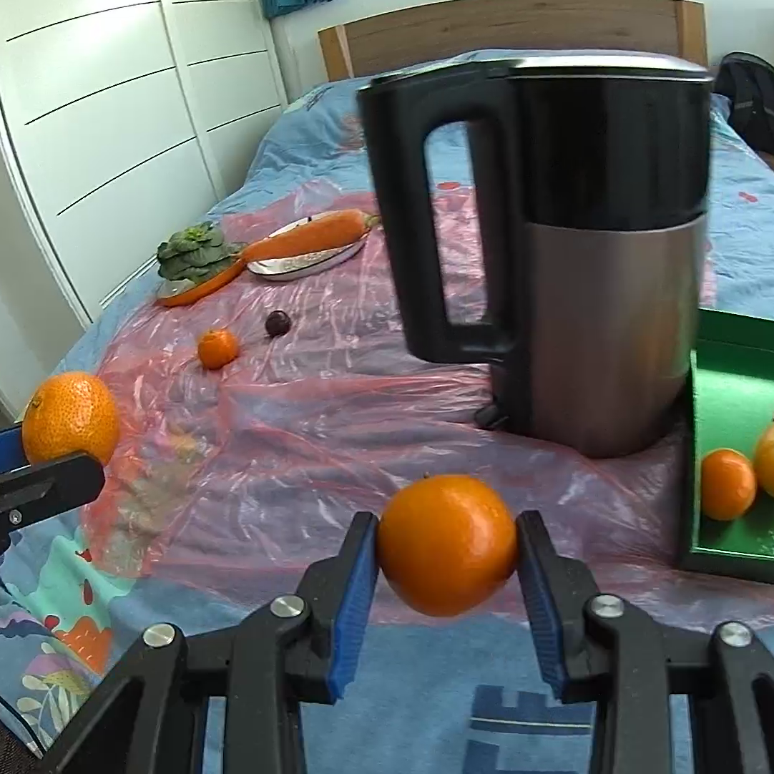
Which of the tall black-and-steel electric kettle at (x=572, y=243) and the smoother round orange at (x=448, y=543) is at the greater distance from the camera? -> The tall black-and-steel electric kettle lies farther out.
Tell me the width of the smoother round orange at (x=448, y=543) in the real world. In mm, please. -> It's about 37 millimeters across.
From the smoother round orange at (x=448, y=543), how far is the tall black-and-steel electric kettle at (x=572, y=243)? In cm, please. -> 15.0 centimeters
